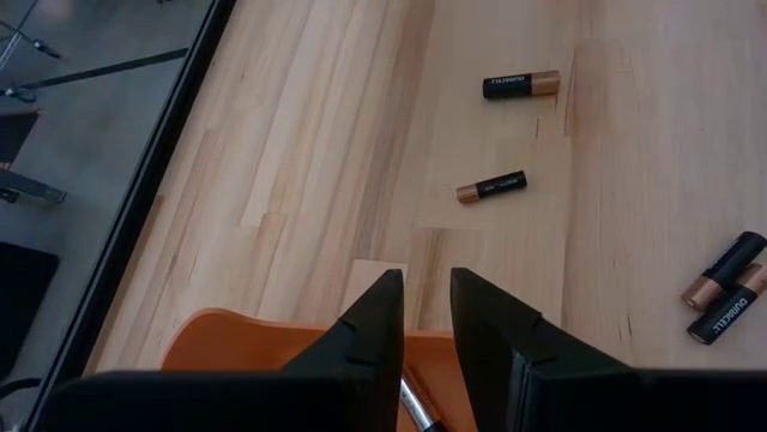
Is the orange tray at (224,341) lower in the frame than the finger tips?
yes
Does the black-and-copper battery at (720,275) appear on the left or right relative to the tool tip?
right
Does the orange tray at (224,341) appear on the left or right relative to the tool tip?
left
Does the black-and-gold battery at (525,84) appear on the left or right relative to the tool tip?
right
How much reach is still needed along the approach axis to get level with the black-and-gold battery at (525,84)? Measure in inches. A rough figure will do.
7 in
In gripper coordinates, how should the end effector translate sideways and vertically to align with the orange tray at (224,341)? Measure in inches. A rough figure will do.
4 in left / 3 in down
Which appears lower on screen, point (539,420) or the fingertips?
point (539,420)
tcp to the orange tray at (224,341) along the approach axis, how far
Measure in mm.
85 mm
